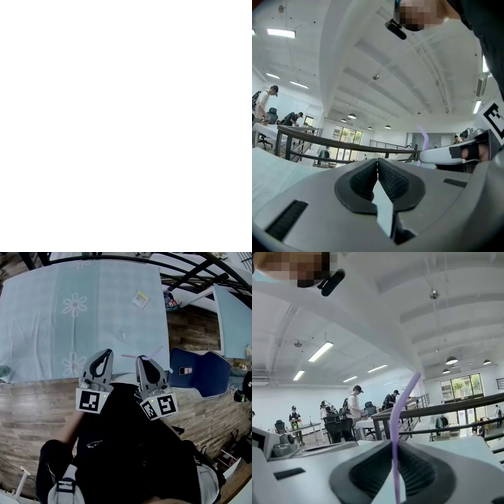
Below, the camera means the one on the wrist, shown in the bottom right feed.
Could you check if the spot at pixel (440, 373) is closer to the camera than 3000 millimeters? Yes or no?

no

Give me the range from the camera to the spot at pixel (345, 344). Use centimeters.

392.1 centimeters

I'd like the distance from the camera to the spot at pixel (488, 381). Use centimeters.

354.4 centimeters

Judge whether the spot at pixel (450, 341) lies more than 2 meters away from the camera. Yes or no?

yes

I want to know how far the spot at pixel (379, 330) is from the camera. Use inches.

62.7 inches

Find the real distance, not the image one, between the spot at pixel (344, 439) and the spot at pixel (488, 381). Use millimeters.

7274 millimeters

